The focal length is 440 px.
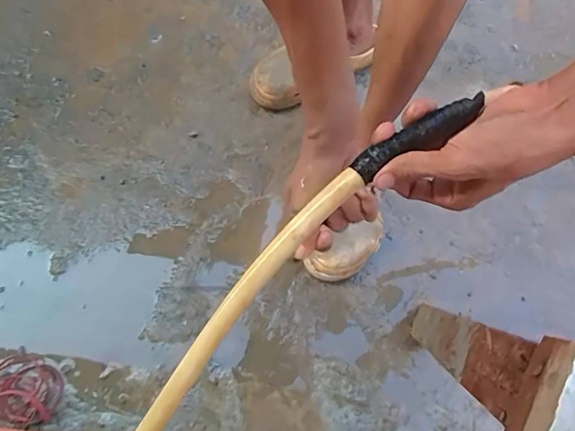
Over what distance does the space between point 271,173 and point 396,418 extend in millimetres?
445

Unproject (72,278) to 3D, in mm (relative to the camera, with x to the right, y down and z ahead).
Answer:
(-353, 104, 725)

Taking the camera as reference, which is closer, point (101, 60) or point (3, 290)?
point (3, 290)

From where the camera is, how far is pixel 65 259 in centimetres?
73.4

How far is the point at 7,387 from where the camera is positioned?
2.145 ft

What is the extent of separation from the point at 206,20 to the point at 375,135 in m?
0.694

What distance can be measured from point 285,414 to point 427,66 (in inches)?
21.26

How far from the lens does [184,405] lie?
649 millimetres

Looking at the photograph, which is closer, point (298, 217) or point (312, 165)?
point (298, 217)

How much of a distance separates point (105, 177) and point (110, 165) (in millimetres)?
23

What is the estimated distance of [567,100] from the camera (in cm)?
27.3

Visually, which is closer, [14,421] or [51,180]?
[14,421]

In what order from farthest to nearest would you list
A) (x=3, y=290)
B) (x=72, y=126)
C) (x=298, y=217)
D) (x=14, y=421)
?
(x=72, y=126)
(x=3, y=290)
(x=14, y=421)
(x=298, y=217)

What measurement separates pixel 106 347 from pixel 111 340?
0.014 metres

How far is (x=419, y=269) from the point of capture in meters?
0.743

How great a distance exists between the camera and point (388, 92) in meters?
0.604

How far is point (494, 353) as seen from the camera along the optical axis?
332 millimetres

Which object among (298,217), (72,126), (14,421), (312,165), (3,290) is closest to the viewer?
(298,217)

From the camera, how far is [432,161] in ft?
0.992

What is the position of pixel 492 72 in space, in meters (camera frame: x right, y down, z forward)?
(0.419, -0.292, 0.879)

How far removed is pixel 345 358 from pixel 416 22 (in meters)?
0.488

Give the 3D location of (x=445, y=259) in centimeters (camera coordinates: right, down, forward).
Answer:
(27.4, 7.5, 75.0)

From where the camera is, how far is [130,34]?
879 mm
